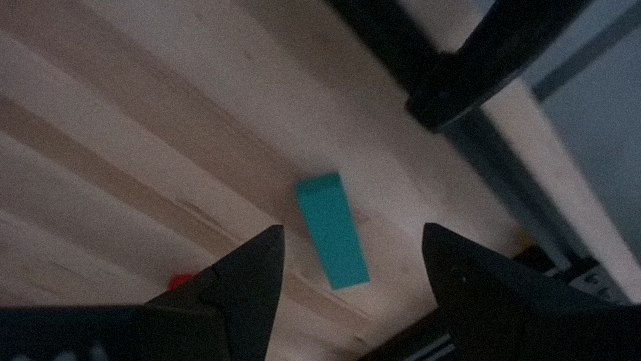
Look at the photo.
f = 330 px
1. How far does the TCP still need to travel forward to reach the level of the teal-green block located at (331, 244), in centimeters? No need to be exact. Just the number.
6
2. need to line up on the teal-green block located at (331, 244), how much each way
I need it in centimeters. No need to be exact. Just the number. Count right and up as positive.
[-1, -4]
